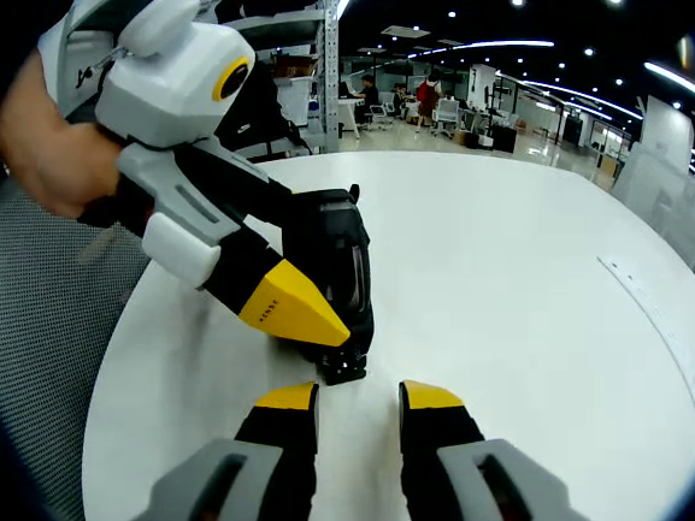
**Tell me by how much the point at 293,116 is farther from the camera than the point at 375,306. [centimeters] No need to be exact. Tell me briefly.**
Approximately 87 cm.

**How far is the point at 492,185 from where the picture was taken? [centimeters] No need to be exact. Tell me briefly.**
About 40 cm.

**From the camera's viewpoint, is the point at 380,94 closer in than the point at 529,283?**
no

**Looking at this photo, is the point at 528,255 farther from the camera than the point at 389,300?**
yes

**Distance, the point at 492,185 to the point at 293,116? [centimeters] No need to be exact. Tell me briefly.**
The distance is about 100 cm.

